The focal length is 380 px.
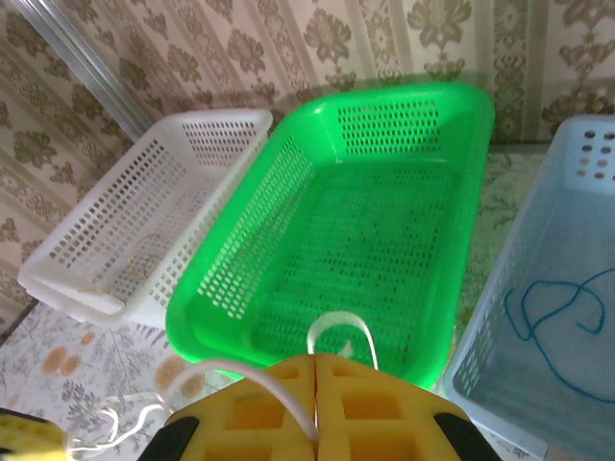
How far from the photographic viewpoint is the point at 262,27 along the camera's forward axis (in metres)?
0.51

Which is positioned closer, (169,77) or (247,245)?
(247,245)

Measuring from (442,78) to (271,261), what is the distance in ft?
1.03

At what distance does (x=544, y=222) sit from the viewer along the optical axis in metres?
0.37

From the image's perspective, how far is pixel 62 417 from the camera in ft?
1.49

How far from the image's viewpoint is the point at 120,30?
24.78 inches

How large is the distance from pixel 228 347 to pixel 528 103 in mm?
441

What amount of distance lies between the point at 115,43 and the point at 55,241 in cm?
37.2

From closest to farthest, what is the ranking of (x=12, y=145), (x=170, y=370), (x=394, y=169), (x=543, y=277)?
1. (x=543, y=277)
2. (x=170, y=370)
3. (x=394, y=169)
4. (x=12, y=145)

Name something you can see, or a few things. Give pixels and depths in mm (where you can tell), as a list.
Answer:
- blue basket (500, 279): 287 mm
- blue cable (552, 314)

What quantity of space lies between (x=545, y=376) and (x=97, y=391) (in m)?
0.49

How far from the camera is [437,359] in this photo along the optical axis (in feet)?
0.80

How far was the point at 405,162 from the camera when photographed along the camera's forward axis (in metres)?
0.51

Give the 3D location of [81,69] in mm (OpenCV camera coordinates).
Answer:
(-433, -304, 701)

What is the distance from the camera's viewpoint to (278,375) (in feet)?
0.26

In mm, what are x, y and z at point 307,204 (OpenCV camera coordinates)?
(-4, -36, 518)

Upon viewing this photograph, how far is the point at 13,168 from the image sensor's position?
643mm

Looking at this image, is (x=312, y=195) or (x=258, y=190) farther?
(x=312, y=195)
